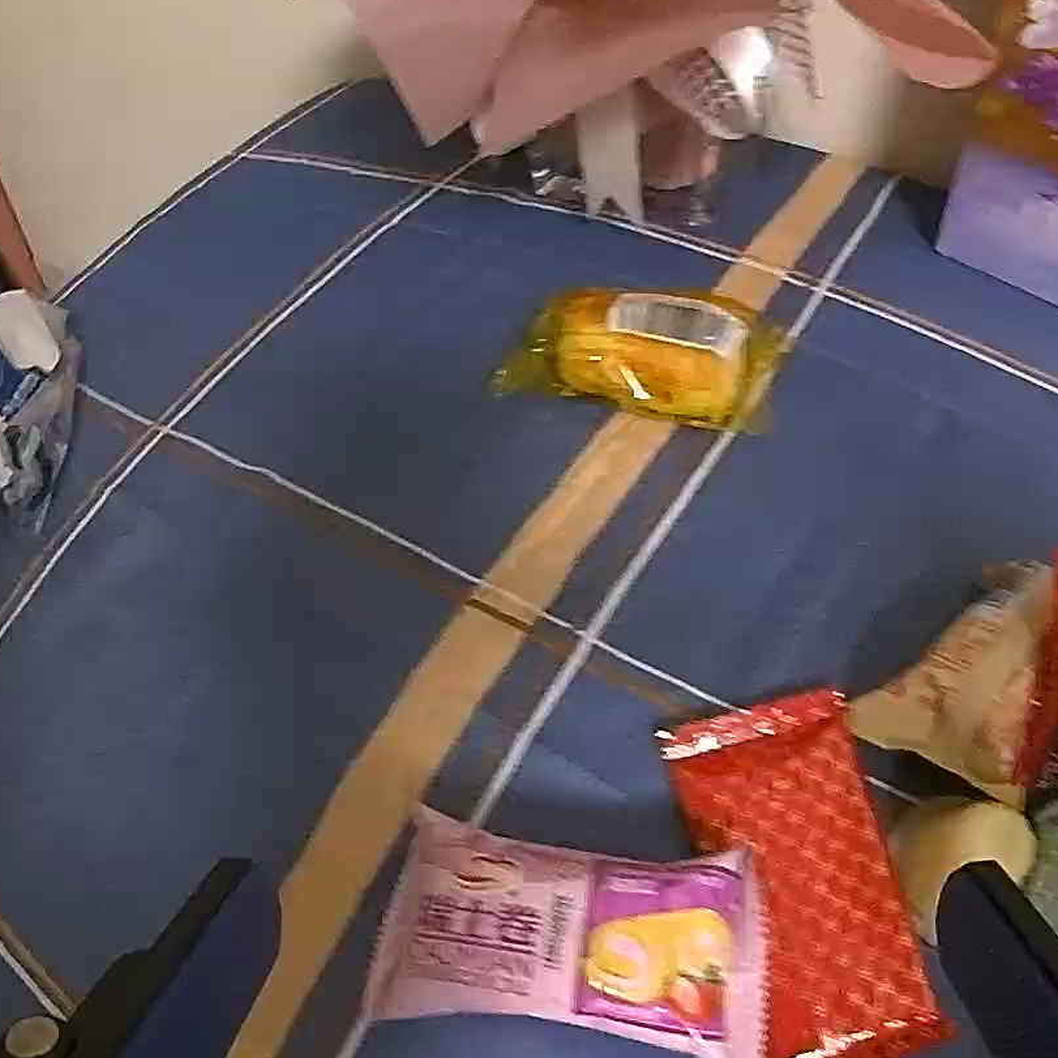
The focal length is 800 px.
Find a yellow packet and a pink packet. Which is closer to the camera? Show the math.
Yellow packet: at (697, 359), depth ≈ 28.2 cm
Pink packet: at (493, 925), depth ≈ 19.3 cm
Compare the depths: 19.3 < 28.2
Answer: pink packet
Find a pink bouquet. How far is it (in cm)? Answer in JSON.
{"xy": [501, 12], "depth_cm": 25.1}
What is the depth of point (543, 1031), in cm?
21.1
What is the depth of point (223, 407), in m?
0.335
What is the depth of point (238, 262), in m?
0.395
